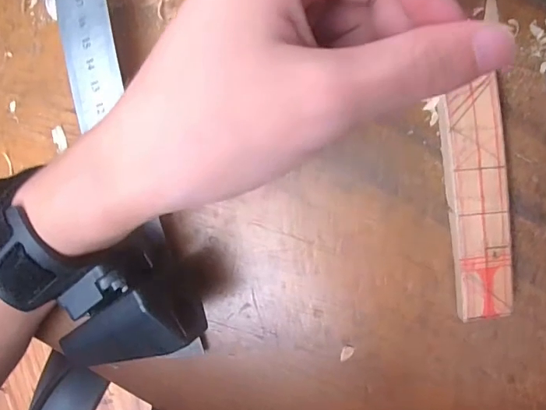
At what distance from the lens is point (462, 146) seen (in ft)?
0.576

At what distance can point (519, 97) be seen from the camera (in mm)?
180

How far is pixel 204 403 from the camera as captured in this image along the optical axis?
22.3cm

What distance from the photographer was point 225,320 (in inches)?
8.46

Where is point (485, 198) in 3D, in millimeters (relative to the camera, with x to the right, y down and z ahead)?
(83, -4, 176)

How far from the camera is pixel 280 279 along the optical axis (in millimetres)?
207

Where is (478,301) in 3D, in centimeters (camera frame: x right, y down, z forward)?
(8.3, 3.9, 18.0)

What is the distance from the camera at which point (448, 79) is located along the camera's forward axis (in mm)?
120

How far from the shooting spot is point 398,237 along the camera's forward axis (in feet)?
0.643

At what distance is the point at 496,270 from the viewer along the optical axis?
17.7 cm

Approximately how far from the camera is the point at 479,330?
0.635 ft
